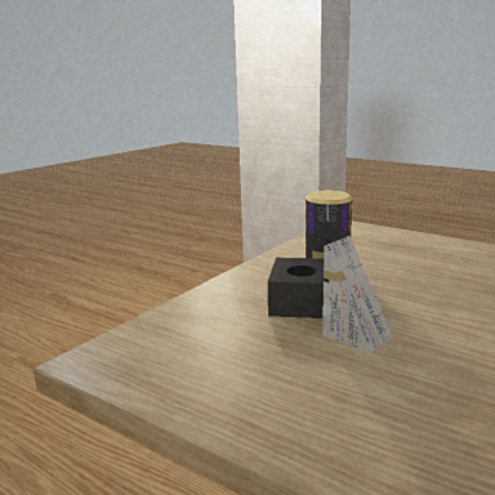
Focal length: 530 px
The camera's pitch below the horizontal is 19 degrees.
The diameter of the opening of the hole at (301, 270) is 1.5 inches.
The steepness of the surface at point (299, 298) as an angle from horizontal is 90 degrees.
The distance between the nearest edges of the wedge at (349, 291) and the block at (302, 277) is 0.3 inches.
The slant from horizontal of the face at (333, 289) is 89 degrees.
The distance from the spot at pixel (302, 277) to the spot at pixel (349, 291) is 3.5 inches.
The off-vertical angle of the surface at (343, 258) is 30 degrees.
